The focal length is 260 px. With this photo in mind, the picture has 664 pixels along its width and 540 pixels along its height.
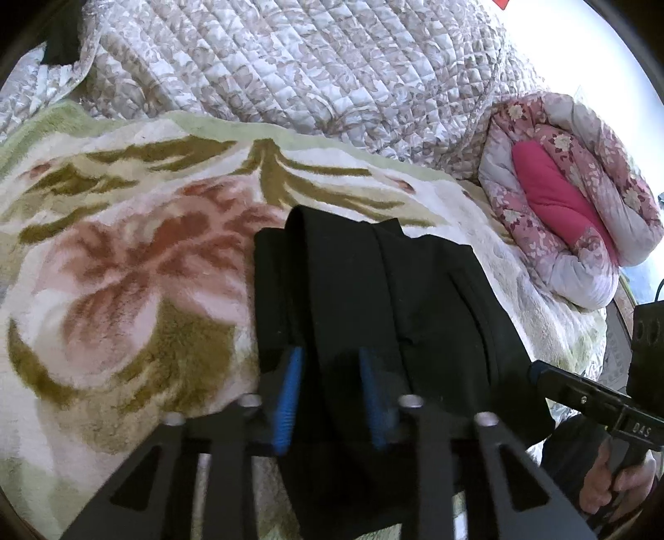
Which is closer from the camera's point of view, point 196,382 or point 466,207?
point 196,382

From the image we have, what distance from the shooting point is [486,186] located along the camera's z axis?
475 mm

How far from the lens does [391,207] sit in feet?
0.899

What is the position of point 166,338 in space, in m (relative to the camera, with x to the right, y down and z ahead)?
(-0.086, 0.029, 0.114)

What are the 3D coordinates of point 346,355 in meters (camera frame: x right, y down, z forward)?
(0.009, 0.034, 0.120)

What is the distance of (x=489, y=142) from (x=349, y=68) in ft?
1.165

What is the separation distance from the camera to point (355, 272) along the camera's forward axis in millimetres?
145

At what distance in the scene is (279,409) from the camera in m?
0.074

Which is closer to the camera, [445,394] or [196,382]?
[196,382]

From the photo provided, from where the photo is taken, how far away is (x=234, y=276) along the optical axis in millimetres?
150

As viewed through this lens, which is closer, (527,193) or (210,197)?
(210,197)

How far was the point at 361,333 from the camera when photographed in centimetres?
12.9

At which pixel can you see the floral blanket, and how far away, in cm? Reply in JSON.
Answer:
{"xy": [125, 270], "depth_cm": 13.0}

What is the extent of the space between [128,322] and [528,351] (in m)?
0.368

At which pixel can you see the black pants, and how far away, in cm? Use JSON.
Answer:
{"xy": [374, 316], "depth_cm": 13.7}

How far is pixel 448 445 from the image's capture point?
5.3cm

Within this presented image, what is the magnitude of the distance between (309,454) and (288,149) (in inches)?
12.64

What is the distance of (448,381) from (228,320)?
13.2cm

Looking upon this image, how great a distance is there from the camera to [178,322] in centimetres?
12.1
